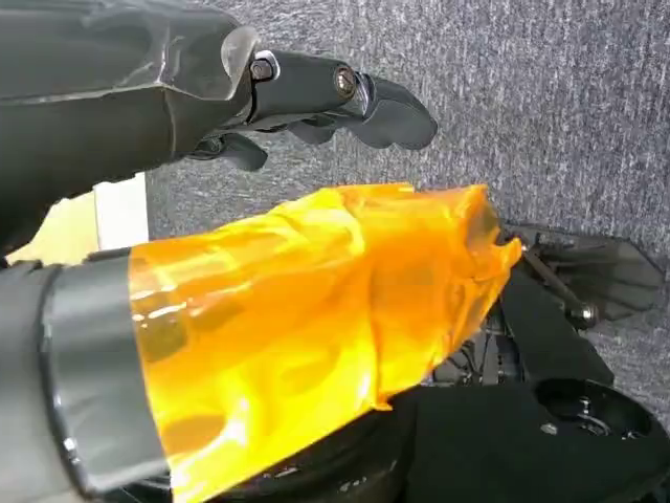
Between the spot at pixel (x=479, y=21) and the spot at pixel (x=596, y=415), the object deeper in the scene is the spot at pixel (x=479, y=21).
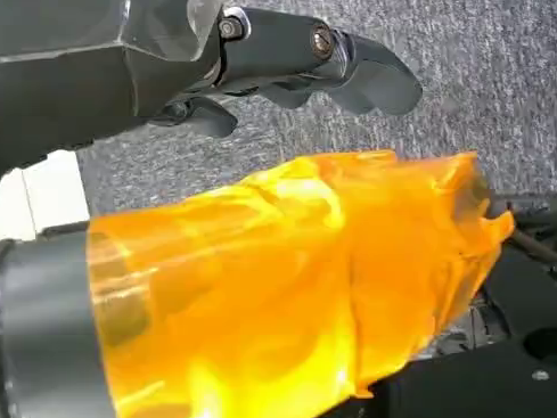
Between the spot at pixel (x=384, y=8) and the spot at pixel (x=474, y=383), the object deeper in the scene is the spot at pixel (x=384, y=8).
